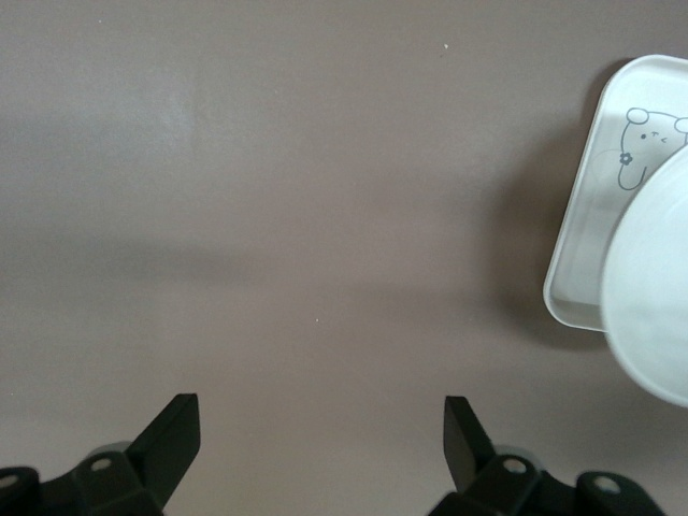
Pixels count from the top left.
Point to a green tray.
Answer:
I'd need a view that shows the green tray, and this one doesn't.
Tell me the distance from the viewpoint to the tray.
Answer:
Somewhere near 14.0 in.
